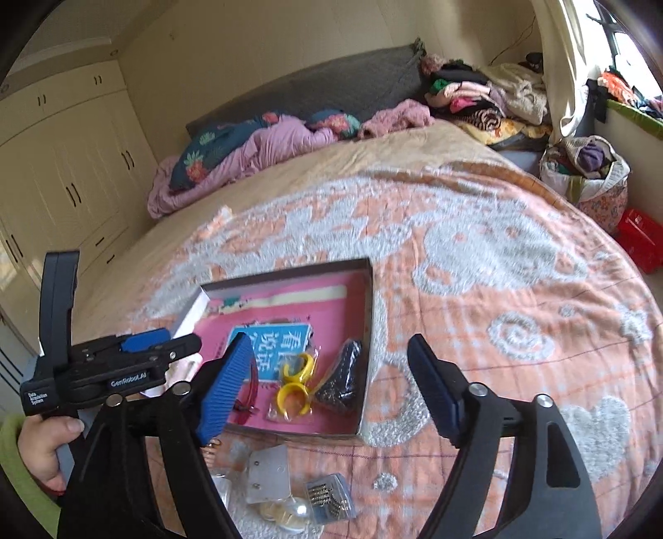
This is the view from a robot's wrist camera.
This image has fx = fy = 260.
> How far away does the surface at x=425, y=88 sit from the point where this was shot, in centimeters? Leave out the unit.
140.2
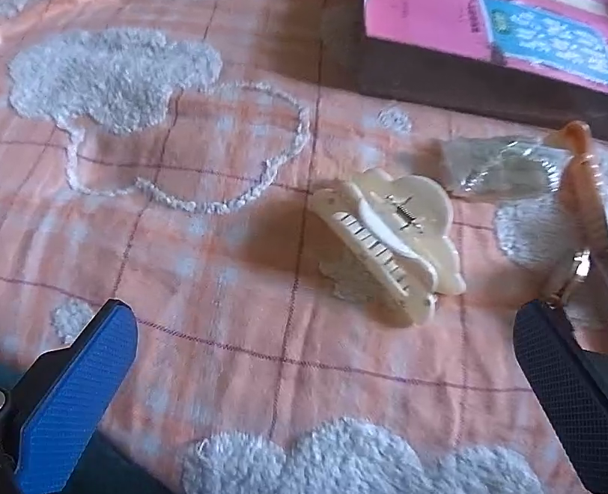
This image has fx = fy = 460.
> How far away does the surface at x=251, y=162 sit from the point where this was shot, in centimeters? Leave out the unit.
22.4
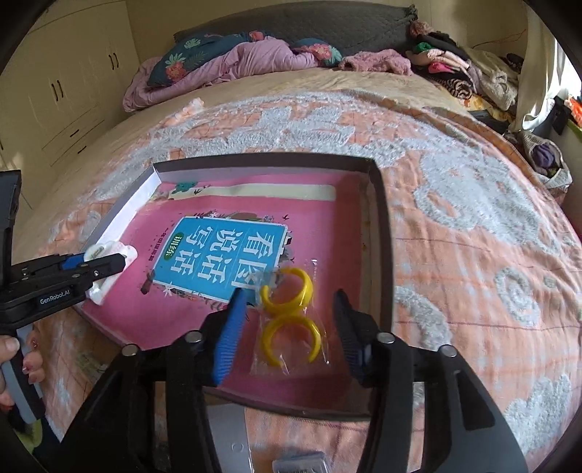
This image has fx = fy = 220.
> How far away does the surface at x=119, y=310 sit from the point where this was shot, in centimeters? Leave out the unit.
16.2
